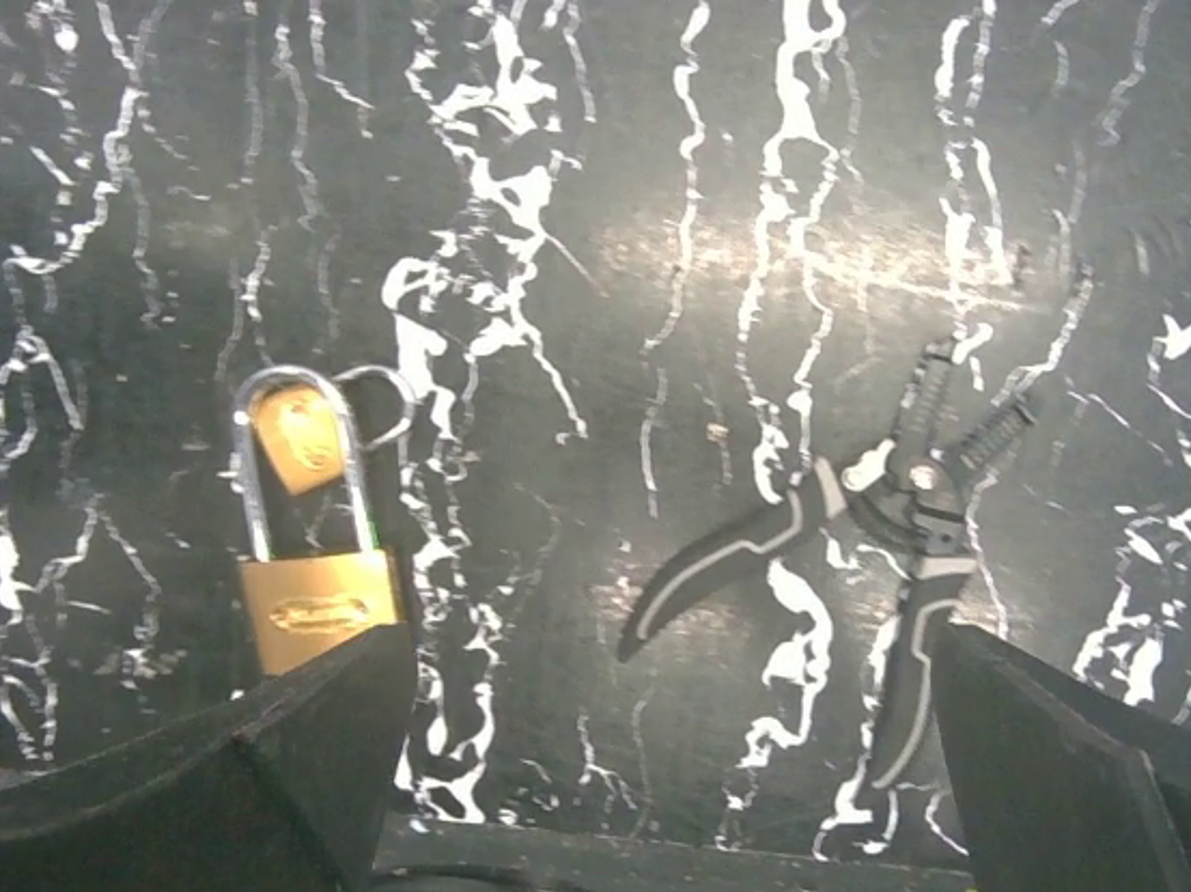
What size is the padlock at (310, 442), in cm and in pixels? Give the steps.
True size ≈ 3.7 cm
Endpoints: (286, 386), (327, 481)
Size in the image = √((327 − 286)² + (481 − 386)²) = 103 px
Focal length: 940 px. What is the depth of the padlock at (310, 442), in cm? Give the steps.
Distance = focal length × true size ÷ size in the image = 940 × 3.7 ÷ 103 = 33.8 cm
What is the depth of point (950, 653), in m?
0.141
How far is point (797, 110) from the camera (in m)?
0.324
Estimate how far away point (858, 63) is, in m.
0.321
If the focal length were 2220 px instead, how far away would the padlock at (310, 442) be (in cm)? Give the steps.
Distance = focal length × true size ÷ size in the image = 2220 × 3.7 ÷ 103 = 79.7 cm
